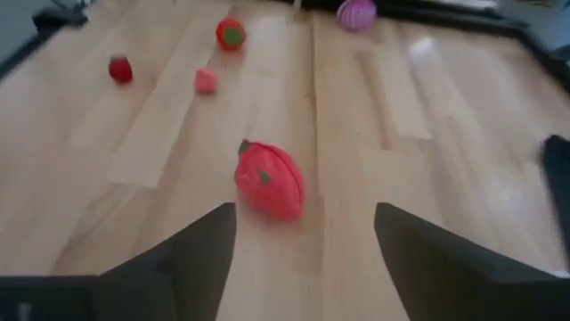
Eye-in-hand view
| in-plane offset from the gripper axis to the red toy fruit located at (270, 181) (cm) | left by 2, then down by 3 |
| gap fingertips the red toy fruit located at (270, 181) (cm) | 10 |
